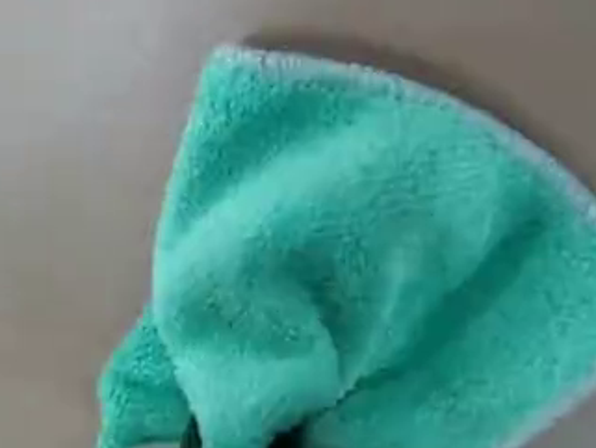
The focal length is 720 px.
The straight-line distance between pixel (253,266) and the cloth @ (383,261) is 24 mm.
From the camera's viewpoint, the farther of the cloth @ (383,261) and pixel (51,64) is pixel (51,64).
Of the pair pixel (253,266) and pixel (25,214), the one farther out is pixel (25,214).
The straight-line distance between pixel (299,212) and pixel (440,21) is 49 mm.
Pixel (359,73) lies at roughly 131 mm from the camera.
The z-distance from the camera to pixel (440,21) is 141 mm.
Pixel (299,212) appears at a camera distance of 129 mm.
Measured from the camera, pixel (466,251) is 138 mm away.
